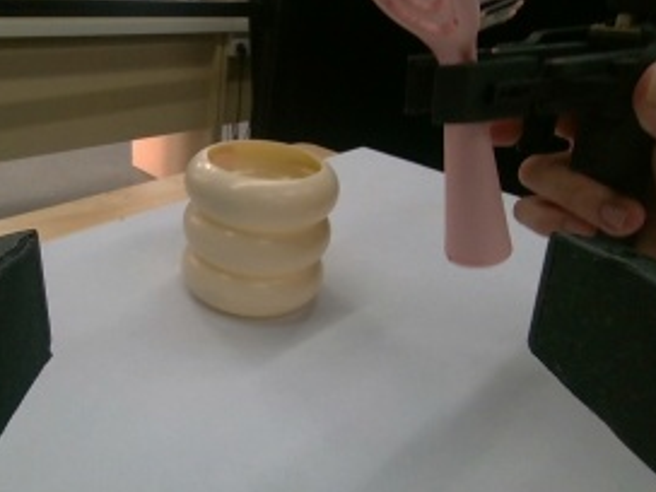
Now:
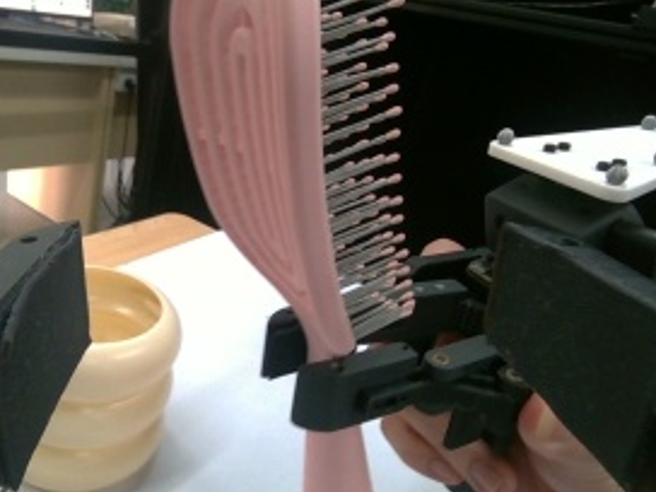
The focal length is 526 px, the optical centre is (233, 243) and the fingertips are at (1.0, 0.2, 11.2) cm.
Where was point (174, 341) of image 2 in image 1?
[333, 190]
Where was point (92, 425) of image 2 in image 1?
[265, 254]
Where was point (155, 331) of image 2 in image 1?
[315, 177]
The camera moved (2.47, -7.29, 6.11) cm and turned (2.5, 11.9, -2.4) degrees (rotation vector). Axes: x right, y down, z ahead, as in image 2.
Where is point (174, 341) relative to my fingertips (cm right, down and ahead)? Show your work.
Same point in image 1: (333, 190)
Lens distortion: small
Without the rotation = (333, 190) rotated by (-2.5, -11.9, 2.4) degrees = (224, 216)
Disparity in y = 216 - 341 = -125 px
Pixels from centre = 216 - 243 = -27 px
Depth = (focal length · move down - pixels from centre · move ahead) / disparity = (526 · (-7.29) - (-27) · 6.11) / (-125) = (-3834.54 - (-164.97)) / (-125) = -3669.57 / (-125) = 29.4 cm
Right of the camera = (x - centre x) · depth / focal length = (174 - 233) · 29.4 / 526 = -3.3 cm
Down from the camera = (y - centre y) · depth / focal length = (341 - 243) · 29.4 / 526 = 5.5 cm
Offset = (right, down, depth) - fingertips = (-3.3, 5.5, 29.4) - (1.0, 0.2, 11.2) = (-4.3, 5.3, 18.2) cm
Between the fingers? no
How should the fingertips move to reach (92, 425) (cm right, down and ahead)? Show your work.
Same point in image 1: (265, 254)
Lens distortion: small
Without the rotation = (265, 254) rotated by (-2.5, -11.9, 2.4) degrees = (154, 276)
Disparity in y = 276 - 425 = -149 px
Pixels from centre = 276 - 243 = 33 px
Depth = (focal length · move down - pixels from centre · move ahead) / disparity = (526 · (-7.29) - 33 · 6.11) / (-149) = (-3834.54 - 201.63) / (-149) = -4036.17 / (-149) = 27.1 cm
Right of the camera = (x - centre x) · depth / focal length = (92 - 233) · 27.1 / 526 = -7.3 cm
Down from the camera = (y - centre y) · depth / focal length = (425 - 243) · 27.1 / 526 = 9.4 cm
Offset = (right, down, depth) - fingertips = (-7.3, 9.4, 27.1) - (1.0, 0.2, 11.2) = (-8.3, 9.2, 15.9) cm
Between the fingers? no
